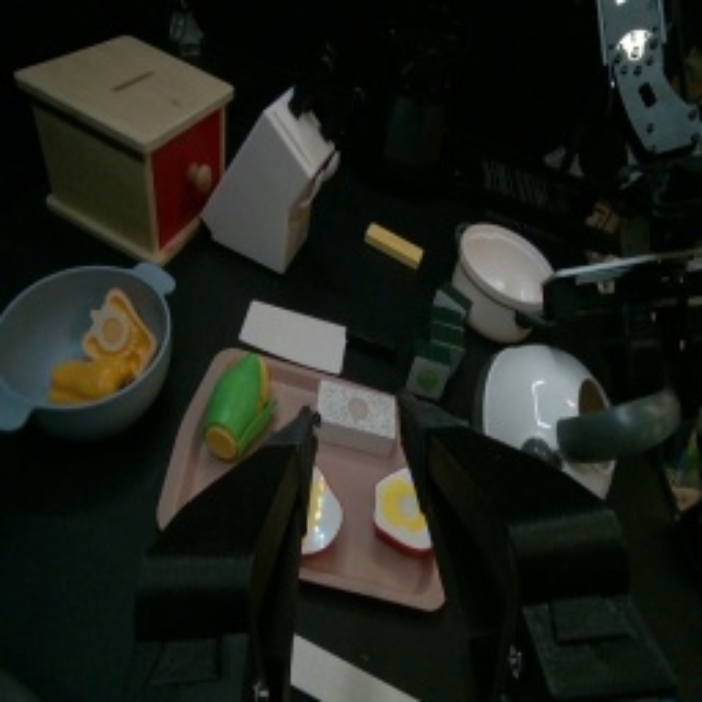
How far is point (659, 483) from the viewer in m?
0.42

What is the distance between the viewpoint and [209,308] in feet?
1.42

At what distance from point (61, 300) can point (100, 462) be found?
10.9 cm

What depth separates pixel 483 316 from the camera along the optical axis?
0.48 metres

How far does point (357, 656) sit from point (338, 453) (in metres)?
0.12

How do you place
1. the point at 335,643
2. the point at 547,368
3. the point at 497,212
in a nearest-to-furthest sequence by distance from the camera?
the point at 335,643
the point at 547,368
the point at 497,212

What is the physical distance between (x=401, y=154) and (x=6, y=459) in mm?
536

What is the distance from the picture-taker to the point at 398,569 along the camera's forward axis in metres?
0.32

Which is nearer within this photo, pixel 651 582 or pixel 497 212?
pixel 651 582

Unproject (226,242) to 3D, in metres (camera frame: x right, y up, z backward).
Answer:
(-0.142, 0.094, -0.482)

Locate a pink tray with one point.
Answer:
[278, 423]

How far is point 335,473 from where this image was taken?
13.83 inches

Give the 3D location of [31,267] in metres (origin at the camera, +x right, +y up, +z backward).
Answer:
(-0.315, 0.064, -0.417)

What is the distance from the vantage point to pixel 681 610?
0.35 meters

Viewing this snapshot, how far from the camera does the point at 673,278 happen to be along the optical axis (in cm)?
28.5

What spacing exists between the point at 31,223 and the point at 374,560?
43.7 centimetres

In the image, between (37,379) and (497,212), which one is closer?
(37,379)

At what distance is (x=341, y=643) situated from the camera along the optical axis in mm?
284
